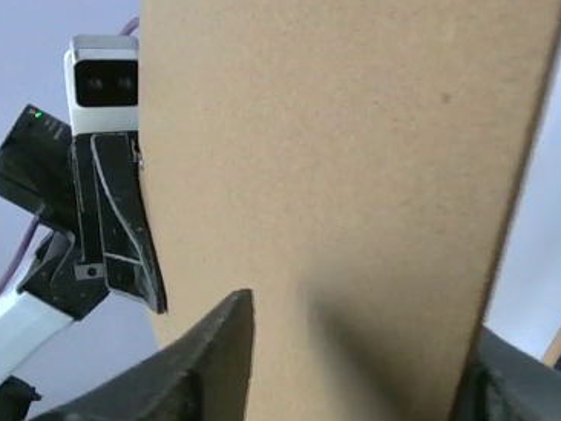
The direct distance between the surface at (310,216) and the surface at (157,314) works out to twenty-four centimetres.
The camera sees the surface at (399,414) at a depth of eleven centimetres.
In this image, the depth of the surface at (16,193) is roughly forty-six centimetres.
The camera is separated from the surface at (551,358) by forty-three centimetres.
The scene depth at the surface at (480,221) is nine centimetres.
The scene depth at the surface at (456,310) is nine centimetres.
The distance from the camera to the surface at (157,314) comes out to thirty-seven centimetres.
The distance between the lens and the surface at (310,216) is fifteen centimetres.
